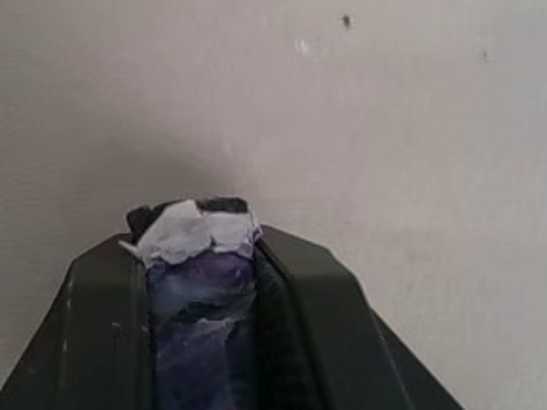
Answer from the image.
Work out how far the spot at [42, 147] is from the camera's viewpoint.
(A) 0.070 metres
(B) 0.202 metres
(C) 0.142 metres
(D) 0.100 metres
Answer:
D
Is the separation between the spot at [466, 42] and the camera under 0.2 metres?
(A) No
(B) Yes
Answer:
B
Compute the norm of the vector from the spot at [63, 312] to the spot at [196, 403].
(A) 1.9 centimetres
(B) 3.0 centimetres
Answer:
A
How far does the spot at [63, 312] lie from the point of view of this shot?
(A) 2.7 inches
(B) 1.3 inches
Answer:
A
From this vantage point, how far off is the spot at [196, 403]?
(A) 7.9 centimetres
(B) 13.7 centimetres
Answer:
A
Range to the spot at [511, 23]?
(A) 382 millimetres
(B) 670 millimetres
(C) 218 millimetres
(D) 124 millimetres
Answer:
D
